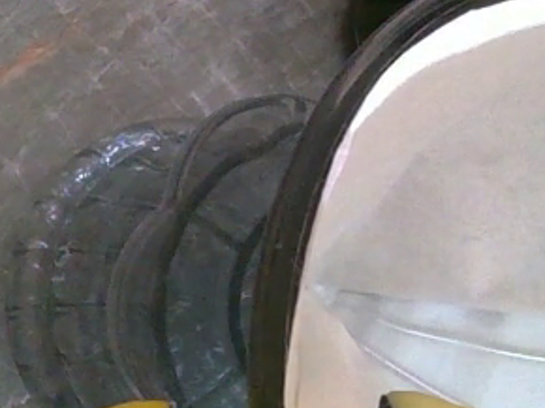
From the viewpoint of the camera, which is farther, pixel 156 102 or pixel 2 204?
pixel 156 102

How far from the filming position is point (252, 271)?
15.5 centimetres

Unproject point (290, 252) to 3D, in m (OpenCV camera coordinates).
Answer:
(0.002, 0.005, 0.078)

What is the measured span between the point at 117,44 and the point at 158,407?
0.182 meters

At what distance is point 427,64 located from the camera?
0.086 meters

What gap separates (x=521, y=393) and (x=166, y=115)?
6.17 inches

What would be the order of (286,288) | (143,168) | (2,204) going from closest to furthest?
1. (286,288)
2. (143,168)
3. (2,204)

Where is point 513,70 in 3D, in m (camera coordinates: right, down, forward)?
(0.033, -0.018, 0.101)

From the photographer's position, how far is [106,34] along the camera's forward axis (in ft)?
0.816

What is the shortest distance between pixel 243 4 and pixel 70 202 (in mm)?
109

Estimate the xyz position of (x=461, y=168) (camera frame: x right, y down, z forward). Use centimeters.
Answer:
(3.2, -0.6, 12.6)

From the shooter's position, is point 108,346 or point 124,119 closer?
point 108,346

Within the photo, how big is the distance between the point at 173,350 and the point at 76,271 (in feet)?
0.155

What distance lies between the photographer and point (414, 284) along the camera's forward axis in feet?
0.487

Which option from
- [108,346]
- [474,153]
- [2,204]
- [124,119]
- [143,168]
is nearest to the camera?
[474,153]

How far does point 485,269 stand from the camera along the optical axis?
0.142m

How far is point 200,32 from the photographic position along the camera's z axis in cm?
26.5

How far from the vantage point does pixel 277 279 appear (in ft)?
0.256

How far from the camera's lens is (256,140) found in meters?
0.157

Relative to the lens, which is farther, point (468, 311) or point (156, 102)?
point (156, 102)

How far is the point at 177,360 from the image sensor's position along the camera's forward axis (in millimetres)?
154

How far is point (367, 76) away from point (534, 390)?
0.086 m

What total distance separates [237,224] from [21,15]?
0.127 m
